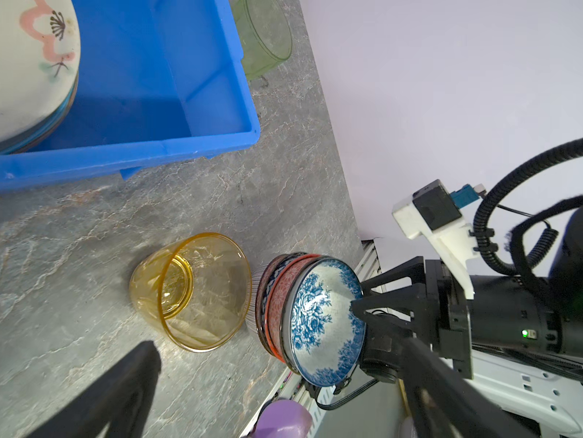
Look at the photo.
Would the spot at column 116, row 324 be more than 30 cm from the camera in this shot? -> No.
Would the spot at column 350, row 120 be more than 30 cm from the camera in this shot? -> Yes.
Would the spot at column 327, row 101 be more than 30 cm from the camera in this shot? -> Yes.
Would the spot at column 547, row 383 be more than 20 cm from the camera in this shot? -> Yes.
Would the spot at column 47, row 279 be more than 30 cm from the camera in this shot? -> No.
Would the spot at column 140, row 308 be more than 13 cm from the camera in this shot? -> Yes.
